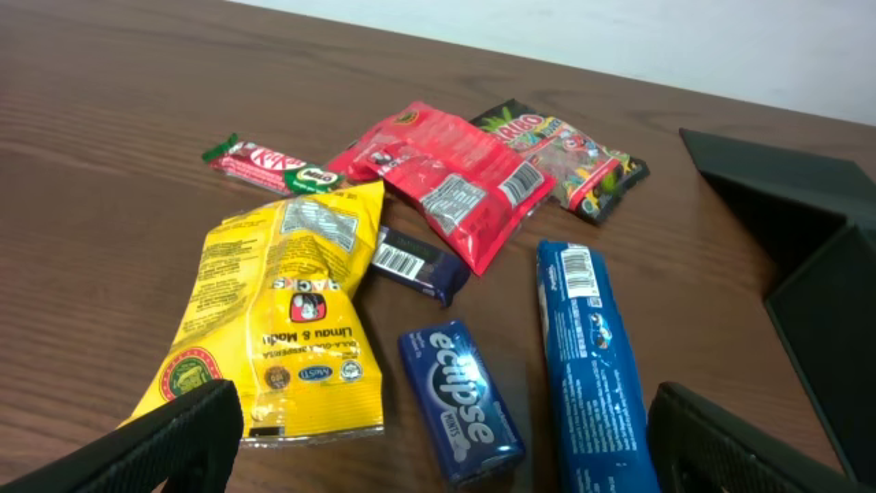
Are the gripper fingertips closer than 0.1 metres to the red packet @ (472, 185)? Return a boolean.
false
What's the left-right and up-down distance between where the gripper is pointing and the small blue packet @ (600, 419)?
0.073 metres right and 0.088 metres down
How far are the pincers' tips from the small dark wrapper @ (408, 260)?
about 0.188 metres
Teleop check — nudging the hand 0.067 metres forward, would it still be short of the yellow packet @ (268, 334)? Return a boolean.
true
Is the small blue packet @ (600, 419) still farther away than 0.2 metres along the line the tool tip is pointing? Return a boolean.
false
Does the hand's line of travel pass the yellow packet @ (268, 334) at a distance of 0.04 metres or less? Return a boolean.
false
